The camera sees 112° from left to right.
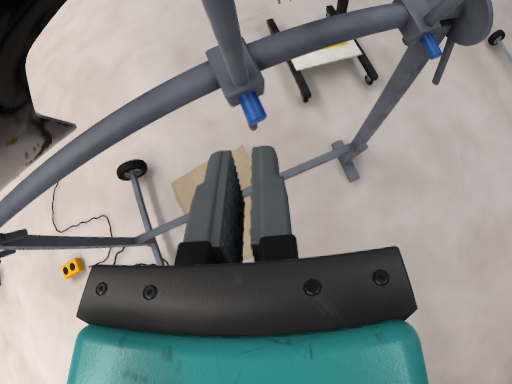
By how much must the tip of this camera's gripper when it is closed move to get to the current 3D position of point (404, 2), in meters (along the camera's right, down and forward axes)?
(0.216, -0.263, 0.132)

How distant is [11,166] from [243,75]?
0.87m

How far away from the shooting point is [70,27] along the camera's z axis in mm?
1831

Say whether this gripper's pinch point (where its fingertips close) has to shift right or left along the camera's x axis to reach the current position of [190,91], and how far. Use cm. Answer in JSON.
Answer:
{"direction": "left", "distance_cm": 7.5}

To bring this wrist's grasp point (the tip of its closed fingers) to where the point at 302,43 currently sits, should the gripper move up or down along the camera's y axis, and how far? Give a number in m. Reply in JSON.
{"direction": "up", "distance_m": 0.175}

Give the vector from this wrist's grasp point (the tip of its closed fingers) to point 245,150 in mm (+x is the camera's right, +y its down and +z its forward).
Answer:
(-51, -209, 1221)

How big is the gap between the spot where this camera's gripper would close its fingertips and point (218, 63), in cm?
21.1

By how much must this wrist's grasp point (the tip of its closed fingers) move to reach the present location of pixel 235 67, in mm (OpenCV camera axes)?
(-15, -109, 93)

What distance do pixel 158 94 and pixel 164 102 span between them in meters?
0.01

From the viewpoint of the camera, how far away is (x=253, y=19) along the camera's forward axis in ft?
4.91

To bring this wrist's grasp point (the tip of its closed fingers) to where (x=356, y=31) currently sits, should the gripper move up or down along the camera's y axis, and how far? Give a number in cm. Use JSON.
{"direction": "up", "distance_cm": 20.3}

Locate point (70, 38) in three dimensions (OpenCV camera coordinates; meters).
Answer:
(-1.799, -1.488, 1.789)

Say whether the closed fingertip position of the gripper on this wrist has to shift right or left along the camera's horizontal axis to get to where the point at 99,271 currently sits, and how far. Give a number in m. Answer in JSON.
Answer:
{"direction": "left", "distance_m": 0.046}

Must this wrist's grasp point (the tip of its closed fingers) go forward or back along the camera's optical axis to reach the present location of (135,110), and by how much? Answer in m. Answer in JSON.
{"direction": "forward", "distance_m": 0.162}

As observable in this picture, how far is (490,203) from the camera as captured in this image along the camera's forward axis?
1.12 metres

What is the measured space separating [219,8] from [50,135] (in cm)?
78.5

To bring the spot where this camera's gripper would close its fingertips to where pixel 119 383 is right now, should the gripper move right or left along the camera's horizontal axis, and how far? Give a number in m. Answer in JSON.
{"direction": "left", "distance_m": 0.029}

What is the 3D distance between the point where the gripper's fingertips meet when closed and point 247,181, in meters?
1.20

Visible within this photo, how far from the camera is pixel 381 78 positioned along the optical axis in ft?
4.33

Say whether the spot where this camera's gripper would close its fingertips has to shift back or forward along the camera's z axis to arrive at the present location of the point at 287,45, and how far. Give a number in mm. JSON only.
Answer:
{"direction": "forward", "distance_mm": 151}
